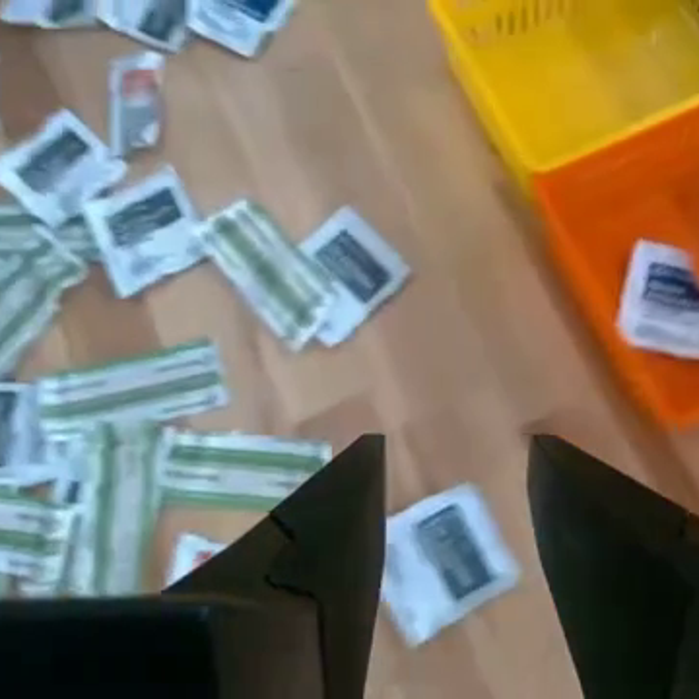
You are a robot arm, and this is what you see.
Tell me how long the narrow white-and-green paper strip packet at pixel <164, 385> is, end to end. 0.088 meters
Next, the distance between the narrow white-and-green paper strip packet at pixel <164, 385> and the white-and-green adhesive bandage strip at pixel <2, 313>. 0.091 meters
